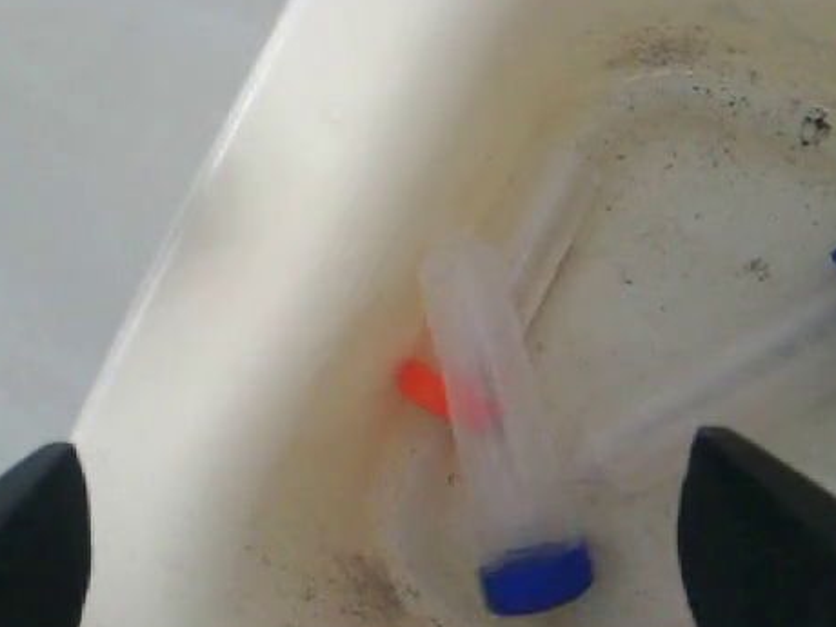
- Does the blue-capped tube at (504,442) lie on the left-hand or right-hand side of the gripper? Tell me briefly.
- From what I can see, right.
- how far ahead along the gripper direction is the blue-capped tube at (504,442)
Tell me briefly.
- Estimated 6.6 inches.
